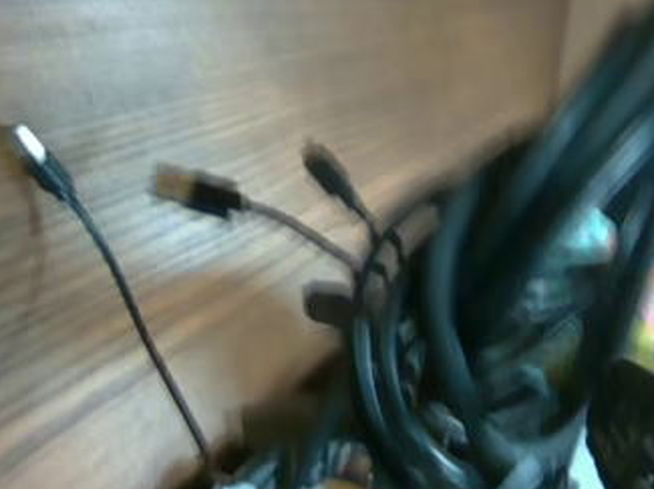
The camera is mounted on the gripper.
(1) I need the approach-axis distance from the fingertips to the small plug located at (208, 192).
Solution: ~8.7 inches
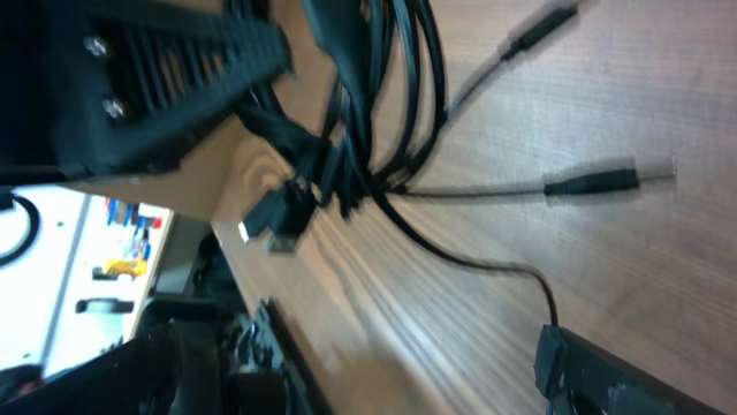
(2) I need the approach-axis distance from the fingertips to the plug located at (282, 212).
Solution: ~1.9 inches
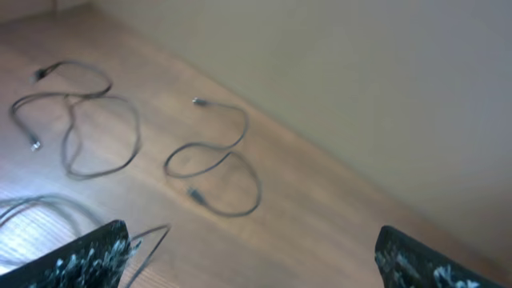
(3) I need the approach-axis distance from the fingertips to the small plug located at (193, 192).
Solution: ~13.3 inches
